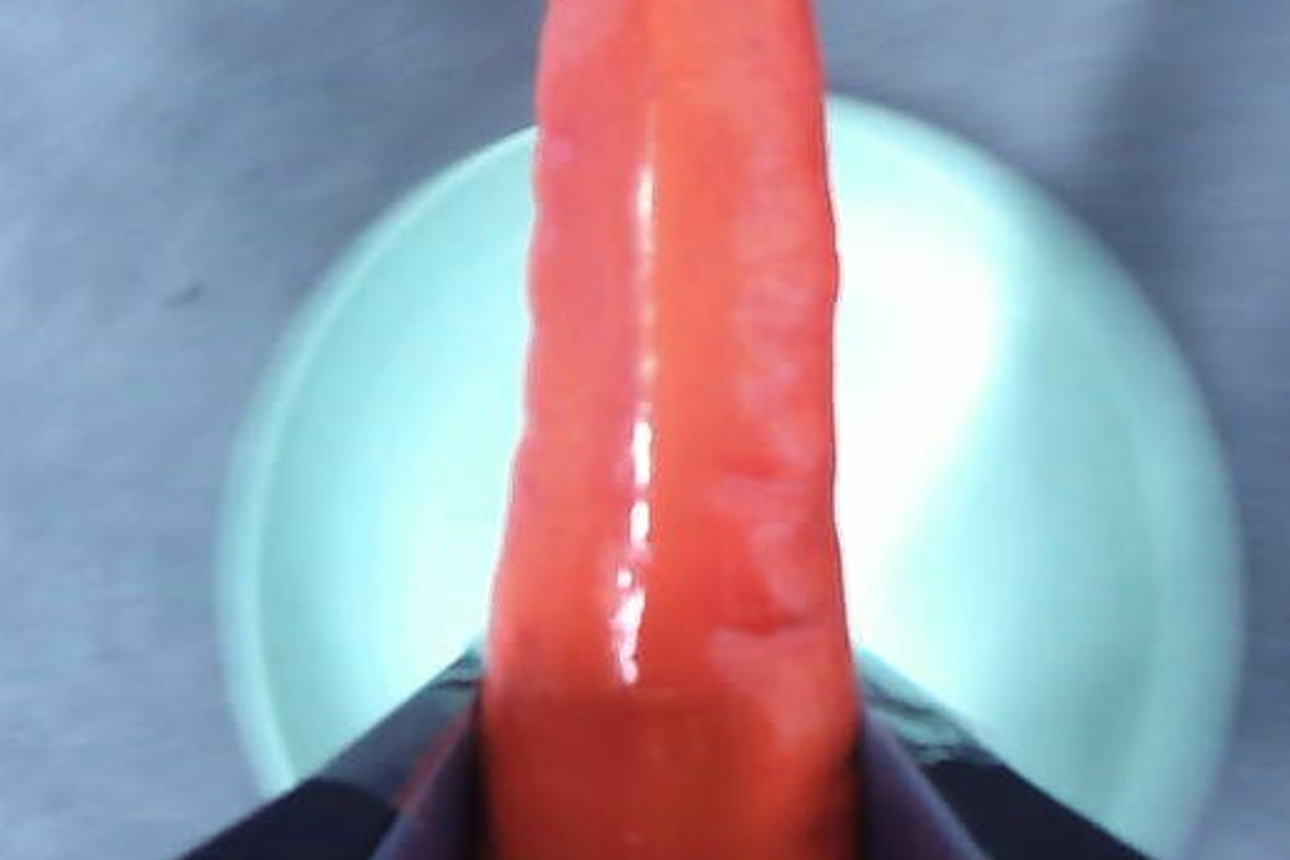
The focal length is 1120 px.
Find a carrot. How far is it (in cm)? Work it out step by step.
Location: (671, 686)
Edges: (515, 460), (832, 465)
Span in pixels = sqrt((832 - 515)^2 + (465 - 460)^2) = 317 px
Real span: about 3.0 cm
Depth = focal length * real span / span in pixels = 1120 * 3.0 / 317 = 10.6 cm
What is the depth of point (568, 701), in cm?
9.9
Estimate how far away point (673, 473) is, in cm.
9.9
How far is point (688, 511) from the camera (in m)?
0.099
